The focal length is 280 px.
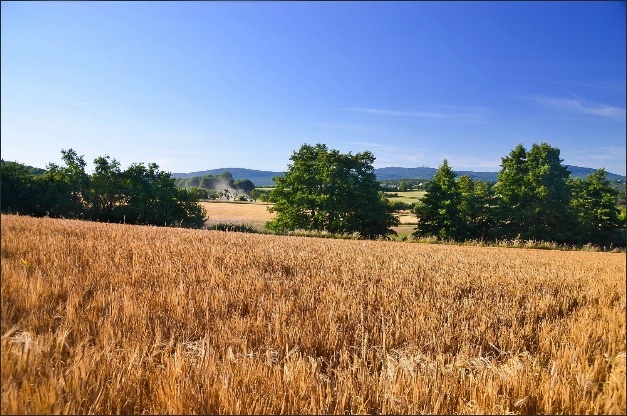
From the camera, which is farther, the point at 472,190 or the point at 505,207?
the point at 472,190

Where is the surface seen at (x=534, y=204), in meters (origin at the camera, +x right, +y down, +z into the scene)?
(31.16, -0.46, 39.84)

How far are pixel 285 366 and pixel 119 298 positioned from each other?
202 cm

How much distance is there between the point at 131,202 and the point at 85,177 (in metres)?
6.15

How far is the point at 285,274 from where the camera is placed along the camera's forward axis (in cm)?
464

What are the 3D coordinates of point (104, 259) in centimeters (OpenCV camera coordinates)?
(-301, 73, 407)

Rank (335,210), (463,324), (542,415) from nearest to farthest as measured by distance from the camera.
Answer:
(542,415) → (463,324) → (335,210)

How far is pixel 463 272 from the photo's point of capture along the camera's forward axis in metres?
5.44

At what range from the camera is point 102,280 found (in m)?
3.16

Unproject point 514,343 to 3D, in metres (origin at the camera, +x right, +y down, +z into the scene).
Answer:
(1.77, 1.19, 2.49)

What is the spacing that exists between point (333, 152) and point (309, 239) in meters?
28.2

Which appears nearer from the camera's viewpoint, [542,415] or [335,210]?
[542,415]

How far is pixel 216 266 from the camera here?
15.1 ft

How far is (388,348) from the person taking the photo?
7.73ft

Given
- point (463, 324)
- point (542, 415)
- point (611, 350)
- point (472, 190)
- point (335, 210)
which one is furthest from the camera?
point (472, 190)

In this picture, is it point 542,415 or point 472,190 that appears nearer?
point 542,415

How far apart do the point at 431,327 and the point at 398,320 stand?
30 centimetres

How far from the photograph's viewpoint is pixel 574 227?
128 ft

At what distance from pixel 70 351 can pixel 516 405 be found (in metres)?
2.67

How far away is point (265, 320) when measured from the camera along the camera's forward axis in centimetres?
253

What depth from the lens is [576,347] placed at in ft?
7.06

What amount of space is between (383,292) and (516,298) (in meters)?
1.89

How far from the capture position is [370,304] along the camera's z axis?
325cm
